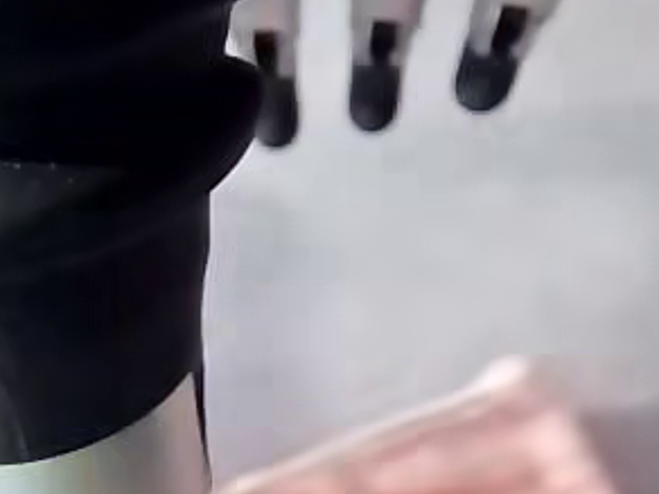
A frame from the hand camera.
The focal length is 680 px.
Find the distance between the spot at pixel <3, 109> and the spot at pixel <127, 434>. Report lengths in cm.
Approximately 4.0 centimeters.
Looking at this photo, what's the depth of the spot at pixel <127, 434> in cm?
Estimated at 7.5 centimeters.
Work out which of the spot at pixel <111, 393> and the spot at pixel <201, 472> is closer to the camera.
The spot at pixel <111, 393> is nearer.
